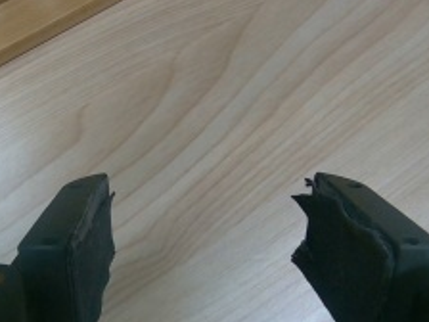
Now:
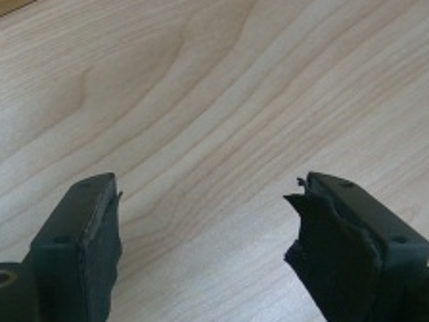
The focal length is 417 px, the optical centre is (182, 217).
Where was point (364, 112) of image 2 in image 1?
[355, 129]
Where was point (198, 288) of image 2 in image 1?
[192, 308]
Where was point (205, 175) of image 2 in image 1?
[197, 199]
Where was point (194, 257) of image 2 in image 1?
[188, 279]
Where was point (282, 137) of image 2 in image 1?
[272, 158]
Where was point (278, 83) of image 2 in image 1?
[267, 107]
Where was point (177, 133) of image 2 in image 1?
[169, 160]
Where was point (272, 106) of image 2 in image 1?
[262, 129]
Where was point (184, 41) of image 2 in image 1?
[175, 73]
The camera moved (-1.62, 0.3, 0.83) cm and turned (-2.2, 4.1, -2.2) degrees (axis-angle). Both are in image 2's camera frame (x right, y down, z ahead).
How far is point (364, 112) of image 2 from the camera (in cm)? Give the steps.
Same point in image 1: (355, 129)
Lens distortion: small
Without the rotation = (355, 129) rotated by (2.2, -4.1, 2.2) degrees = (326, 121)
Parallax in x = 326 - 364 = -38 px
Pixels from centre = 326 - 182 = 144 px
Depth = (focal length · move right - pixels from centre · move ahead) / parallax = (417 · (-1.62) - 144 · 0.83) / (-38) = (-675.54 - 119.52) / (-38) = -795.06 / (-38) = 20.9 cm
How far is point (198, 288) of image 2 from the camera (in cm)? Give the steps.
Same point in image 1: (192, 308)
Lens distortion: small
Without the rotation = (192, 308) rotated by (2.2, -4.1, 2.2) degrees = (159, 291)
Parallax in x = 159 - 198 = -39 px
Pixels from centre = 159 - 182 = -23 px
Depth = (focal length · move right - pixels from centre · move ahead) / parallax = (417 · (-1.62) - (-23) · 0.83) / (-39) = (-675.54 - (-19.09)) / (-39) = -656.45 / (-39) = 16.8 cm
